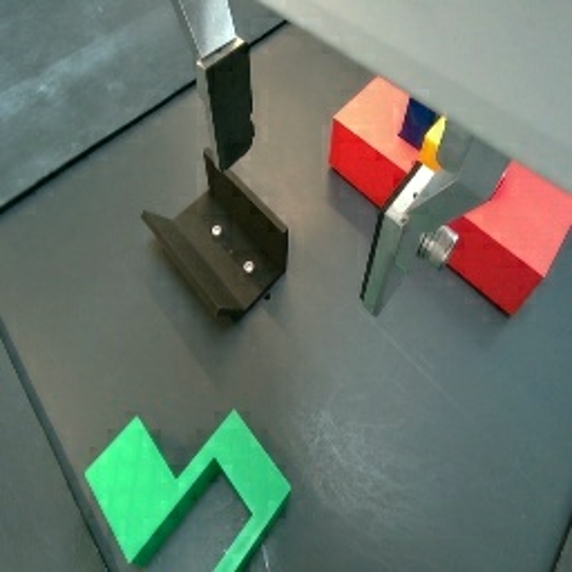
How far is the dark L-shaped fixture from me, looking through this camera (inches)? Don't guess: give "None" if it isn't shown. roughly 14.3 in
